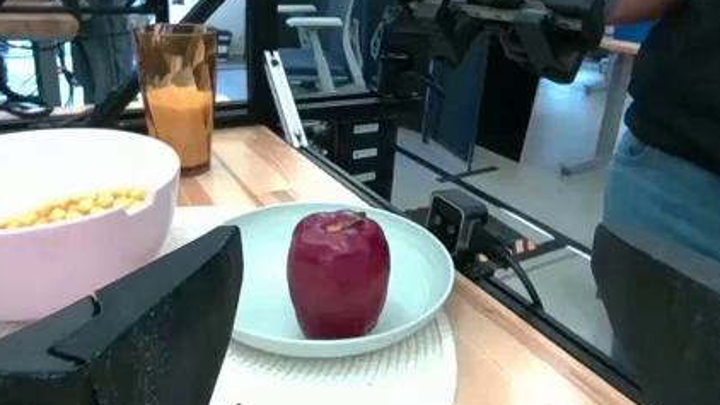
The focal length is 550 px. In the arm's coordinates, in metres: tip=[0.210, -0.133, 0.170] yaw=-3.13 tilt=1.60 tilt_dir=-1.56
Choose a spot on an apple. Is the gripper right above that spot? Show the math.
Apple: pixel (338, 252)
Spot straight below the gripper: below the image
Gap right in the image ≈ -0.021 m
Gap up in the image ≈ 0.193 m
Image right, in the arm's axes = (cos(yaw), sin(yaw)) = (cos(-3.13), sin(-3.13)) = (-1.000, -0.012)
Image up, in the arm's axes = (-sin(yaw), cos(yaw)) = (0.012, -1.000)
Move = gap right × image right + gap up × image up = -0.021 × (-1.000, -0.012) + 0.193 × (0.012, -1.000) = (0.023, -0.193) m
Goal = tip + move = (0.210, -0.133) + (0.023, -0.193) = (0.233, -0.326) m
Distance to move = √(0.023² + (-0.193)²) = 0.194 m
Lined up (within 0.02 m)? 0.194 ≥ 0.02, so no
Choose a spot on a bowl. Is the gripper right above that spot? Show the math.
Bowl: pixel (9, 275)
Spot straight below the gripper: below the image
Gap right in the image ≈ -0.207 m
Gap up in the image ≈ 0.175 m
Image right, in the arm's axes = (cos(yaw), sin(yaw)) = (cos(-3.13), sin(-3.13)) = (-1.000, -0.012)
Image up, in the arm's axes = (-sin(yaw), cos(yaw)) = (0.012, -1.000)
Move = gap right × image right + gap up × image up = -0.207 × (-1.000, -0.012) + 0.175 × (0.012, -1.000) = (0.209, -0.173) m
Goal = tip + move = (0.210, -0.133) + (0.209, -0.173) = (0.419, -0.306) m
Distance to move = √(0.209² + (-0.173)²) = 0.271 m
Lined up (within 0.02 m)? 0.271 ≥ 0.02, so no
